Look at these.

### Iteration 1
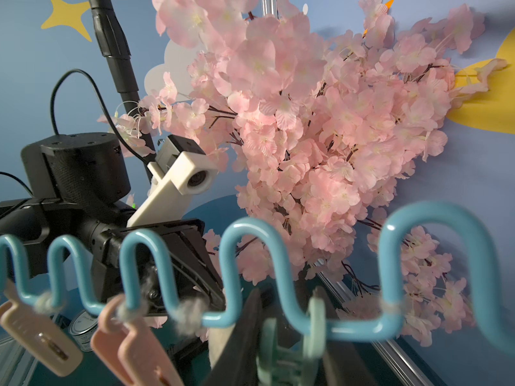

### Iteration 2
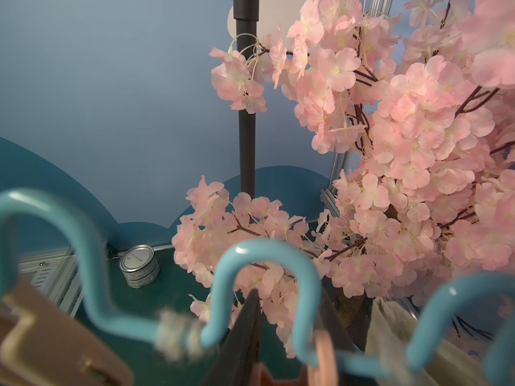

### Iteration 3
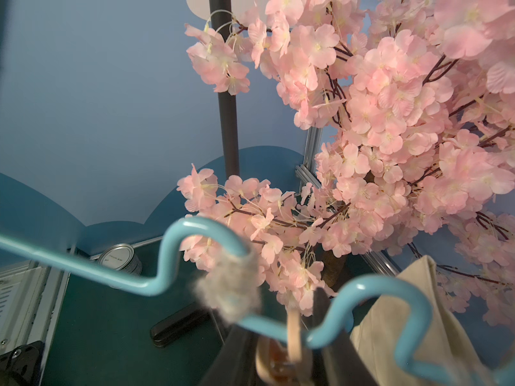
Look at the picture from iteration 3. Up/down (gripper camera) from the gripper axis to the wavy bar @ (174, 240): Up
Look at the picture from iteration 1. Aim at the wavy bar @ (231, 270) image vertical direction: Up
